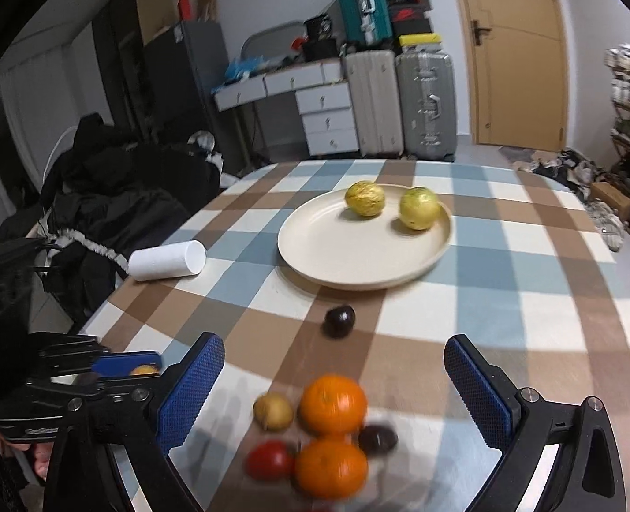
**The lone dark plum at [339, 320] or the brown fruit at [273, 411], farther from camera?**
The lone dark plum

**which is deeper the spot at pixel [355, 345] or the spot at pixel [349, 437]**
The spot at pixel [355, 345]

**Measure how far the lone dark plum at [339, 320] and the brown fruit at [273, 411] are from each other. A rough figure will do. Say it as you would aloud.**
Ninety-three millimetres

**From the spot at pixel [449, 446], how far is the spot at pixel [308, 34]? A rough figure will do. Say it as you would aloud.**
Two thousand one hundred two millimetres

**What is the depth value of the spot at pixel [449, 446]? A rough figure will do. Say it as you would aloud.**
One hundred twenty-nine millimetres

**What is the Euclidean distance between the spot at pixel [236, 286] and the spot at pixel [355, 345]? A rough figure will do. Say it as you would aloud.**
One hundred sixty-three millimetres

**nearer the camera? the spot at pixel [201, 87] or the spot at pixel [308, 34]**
The spot at pixel [308, 34]

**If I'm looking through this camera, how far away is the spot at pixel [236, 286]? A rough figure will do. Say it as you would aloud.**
Three hundred eleven millimetres

